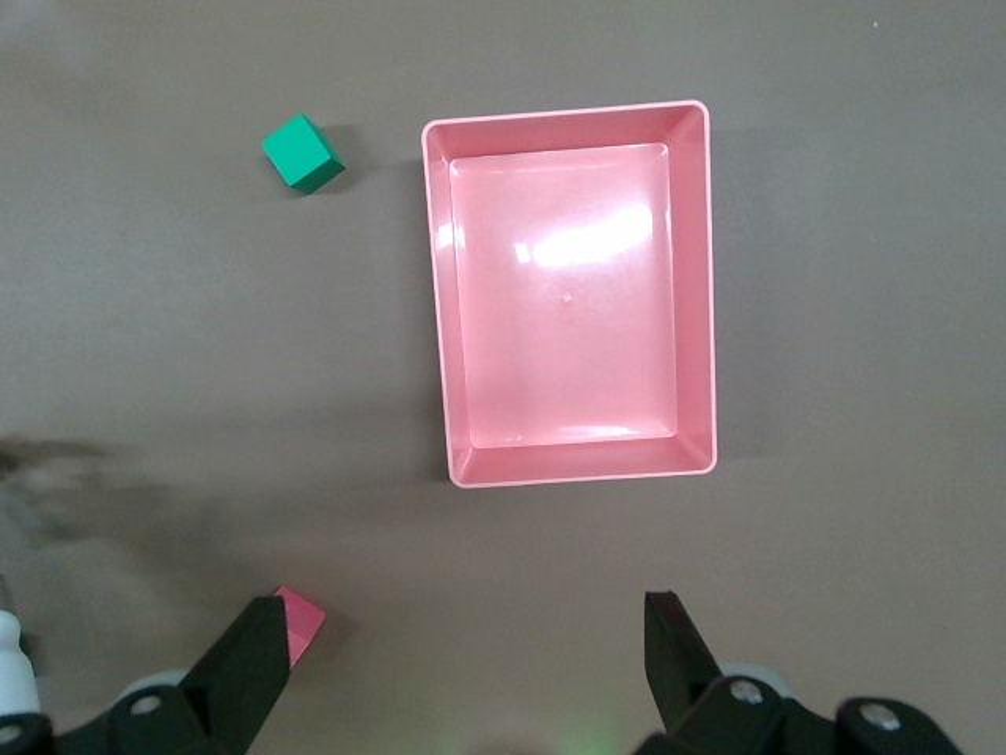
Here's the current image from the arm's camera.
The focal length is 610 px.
To pick up the green cube at [299, 148], how wide is it across?
55 millimeters
Calculate the distance from the green cube at [299, 148] to the pink tray at [571, 239].
272 millimeters
If I'm looking through this camera, how far away is the green cube at [299, 148]?
560 millimeters
